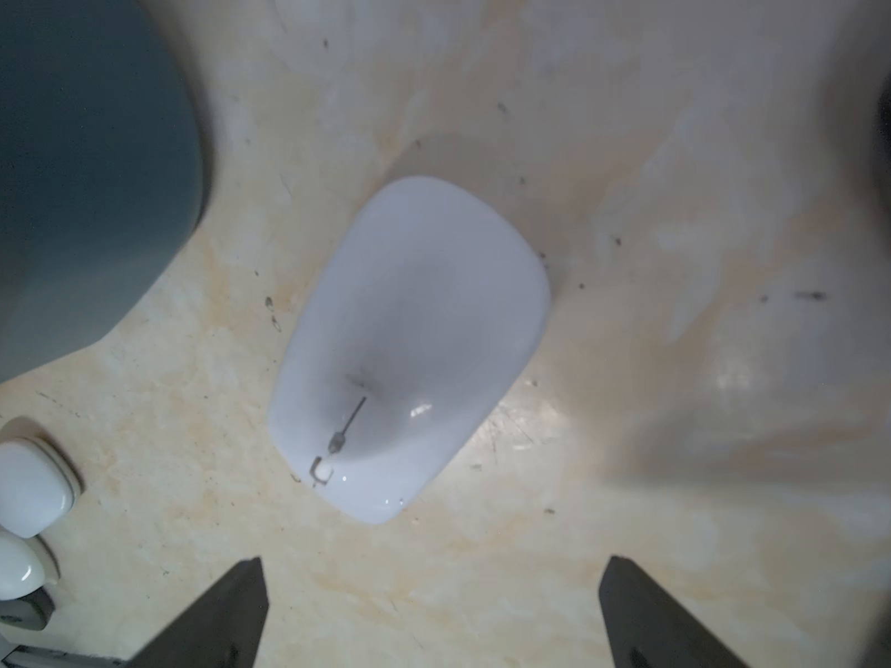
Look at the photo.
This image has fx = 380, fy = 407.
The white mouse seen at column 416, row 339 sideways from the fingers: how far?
The left/right gap between the gripper fingers and the white mouse seen at column 416, row 339 measures 6mm to the left.

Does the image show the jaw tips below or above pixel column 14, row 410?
The jaw tips appear below pixel column 14, row 410 in the image.

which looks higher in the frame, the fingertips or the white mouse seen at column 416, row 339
In the frame, the white mouse seen at column 416, row 339 appears higher than the fingertips.

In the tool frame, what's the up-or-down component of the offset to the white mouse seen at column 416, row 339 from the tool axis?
According to the wrist camera, the white mouse seen at column 416, row 339 sits relative to the claw's center line at 45mm up.

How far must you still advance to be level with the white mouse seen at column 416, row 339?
To be level with the white mouse seen at column 416, row 339, the gripper must still advance 29mm.

